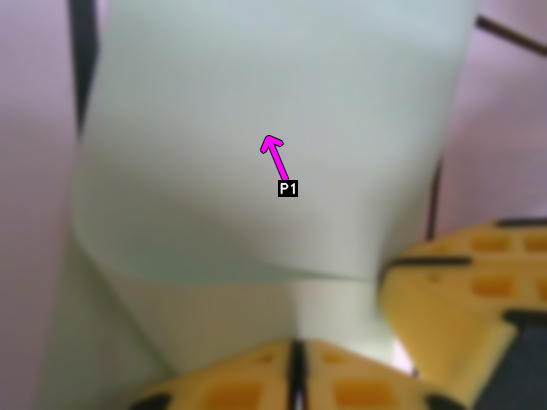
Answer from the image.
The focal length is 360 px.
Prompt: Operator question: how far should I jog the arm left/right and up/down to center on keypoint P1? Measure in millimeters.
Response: 7 mm to the left, then 53 mm up

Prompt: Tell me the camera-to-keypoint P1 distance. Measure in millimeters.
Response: 80 mm

